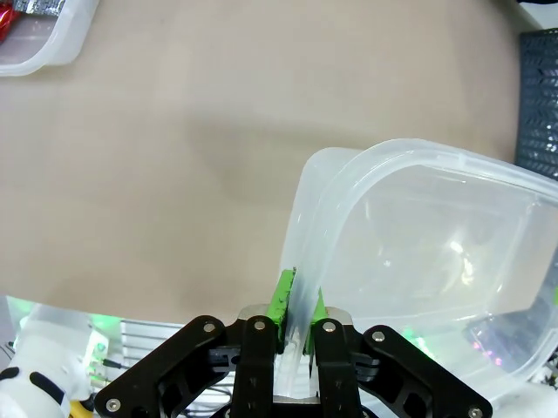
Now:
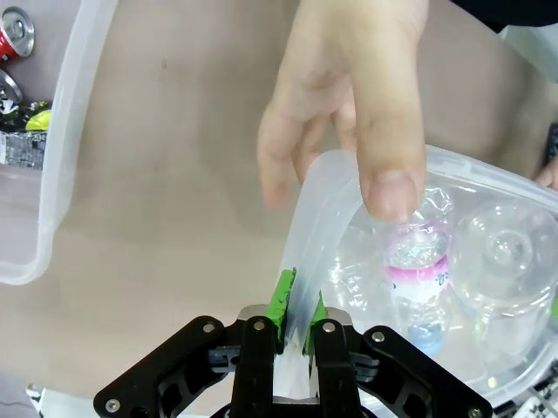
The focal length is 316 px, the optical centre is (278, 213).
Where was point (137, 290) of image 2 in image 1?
[129, 142]
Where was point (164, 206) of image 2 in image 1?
[165, 53]
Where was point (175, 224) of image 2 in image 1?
[174, 69]
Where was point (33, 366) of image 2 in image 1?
[9, 264]
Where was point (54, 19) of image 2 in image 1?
out of view
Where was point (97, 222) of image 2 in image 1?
[100, 72]
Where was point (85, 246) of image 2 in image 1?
[84, 97]
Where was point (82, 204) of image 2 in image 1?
[89, 56]
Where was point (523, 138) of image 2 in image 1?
[494, 36]
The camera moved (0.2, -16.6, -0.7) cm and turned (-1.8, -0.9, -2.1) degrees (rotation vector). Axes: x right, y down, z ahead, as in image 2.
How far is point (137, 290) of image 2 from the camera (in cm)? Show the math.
In image 1: (129, 142)
Lens distortion: too large to triangulate
Depth by eye ≈ 29.7 cm
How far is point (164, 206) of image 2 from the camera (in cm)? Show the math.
In image 1: (165, 53)
Lens distortion: too large to triangulate
Depth by eye ≈ 27.7 cm
